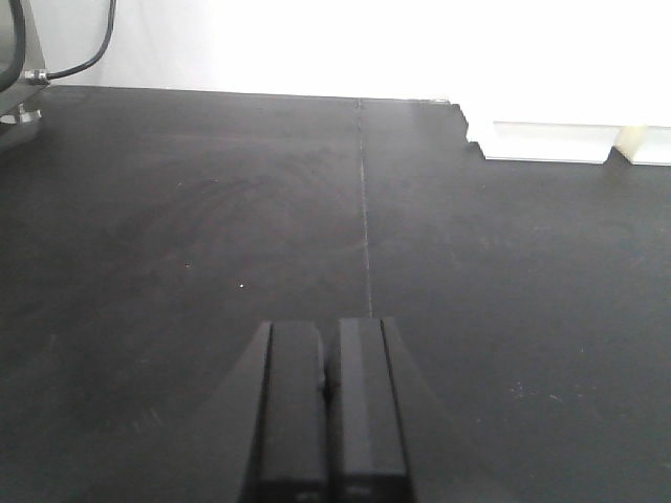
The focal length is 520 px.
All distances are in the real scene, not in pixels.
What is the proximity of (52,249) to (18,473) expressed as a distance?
197mm

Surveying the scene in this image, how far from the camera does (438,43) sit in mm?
714

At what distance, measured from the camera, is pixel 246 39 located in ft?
2.367

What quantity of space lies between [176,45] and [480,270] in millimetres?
549

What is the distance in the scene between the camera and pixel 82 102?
0.689m

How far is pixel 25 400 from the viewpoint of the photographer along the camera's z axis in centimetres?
28.5

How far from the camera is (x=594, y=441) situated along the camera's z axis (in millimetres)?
275

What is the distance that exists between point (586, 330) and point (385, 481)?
0.327 metres

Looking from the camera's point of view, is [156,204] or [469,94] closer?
[156,204]

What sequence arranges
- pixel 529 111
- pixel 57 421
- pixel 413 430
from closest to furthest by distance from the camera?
1. pixel 413 430
2. pixel 57 421
3. pixel 529 111

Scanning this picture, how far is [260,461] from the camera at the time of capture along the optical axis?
2.89 inches

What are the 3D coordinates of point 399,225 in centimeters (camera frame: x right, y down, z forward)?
(6.4, -0.2, 44.8)

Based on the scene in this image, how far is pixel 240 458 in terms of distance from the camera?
0.070 meters

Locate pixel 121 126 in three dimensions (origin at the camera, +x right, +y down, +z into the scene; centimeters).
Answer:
(-24.5, -12.2, 62.2)

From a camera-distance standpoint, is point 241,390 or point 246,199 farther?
point 246,199

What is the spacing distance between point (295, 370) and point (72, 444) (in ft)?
0.742

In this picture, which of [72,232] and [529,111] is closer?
[72,232]

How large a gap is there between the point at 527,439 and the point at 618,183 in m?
0.356

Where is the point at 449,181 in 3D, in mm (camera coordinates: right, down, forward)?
(125, -47, 523)

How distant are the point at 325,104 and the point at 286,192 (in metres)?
0.251

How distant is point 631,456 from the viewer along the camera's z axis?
26.9cm

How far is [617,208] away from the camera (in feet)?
1.612

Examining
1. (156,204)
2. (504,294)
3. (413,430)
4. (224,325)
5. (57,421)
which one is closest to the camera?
(413,430)
